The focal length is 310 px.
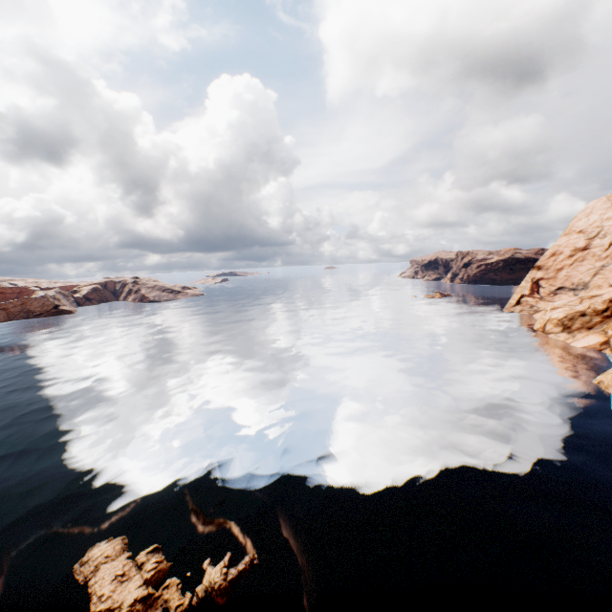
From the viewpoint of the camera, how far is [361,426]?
29375 millimetres

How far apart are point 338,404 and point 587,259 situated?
76509 mm

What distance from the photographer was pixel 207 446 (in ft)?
89.7

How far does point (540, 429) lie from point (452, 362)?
1739 centimetres

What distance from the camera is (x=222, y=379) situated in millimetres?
42562

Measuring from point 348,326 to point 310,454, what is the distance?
4589 centimetres

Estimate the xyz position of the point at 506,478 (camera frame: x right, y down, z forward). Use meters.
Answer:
(14.30, 12.32, 21.84)

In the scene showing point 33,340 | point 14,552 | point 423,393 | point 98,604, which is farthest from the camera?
point 33,340

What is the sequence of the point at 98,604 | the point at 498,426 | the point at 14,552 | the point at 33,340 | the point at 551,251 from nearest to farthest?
1. the point at 98,604
2. the point at 14,552
3. the point at 498,426
4. the point at 33,340
5. the point at 551,251

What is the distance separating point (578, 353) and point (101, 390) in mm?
68219

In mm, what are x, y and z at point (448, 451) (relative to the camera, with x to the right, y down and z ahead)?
(11680, 11914, 25000)

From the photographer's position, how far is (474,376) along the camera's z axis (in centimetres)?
3953

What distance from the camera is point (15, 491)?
22797 millimetres

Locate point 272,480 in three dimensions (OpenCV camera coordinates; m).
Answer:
(-2.52, 12.97, 22.73)

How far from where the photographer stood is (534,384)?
36219 mm

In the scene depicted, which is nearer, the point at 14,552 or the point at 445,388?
the point at 14,552

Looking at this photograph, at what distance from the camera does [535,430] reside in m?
27.3

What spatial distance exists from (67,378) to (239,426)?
33094 millimetres

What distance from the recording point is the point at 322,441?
2725 centimetres

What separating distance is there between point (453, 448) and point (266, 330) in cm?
4973

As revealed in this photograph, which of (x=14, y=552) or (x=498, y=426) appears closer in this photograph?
(x=14, y=552)

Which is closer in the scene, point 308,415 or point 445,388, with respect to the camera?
point 308,415

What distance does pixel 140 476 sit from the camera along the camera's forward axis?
23828 mm
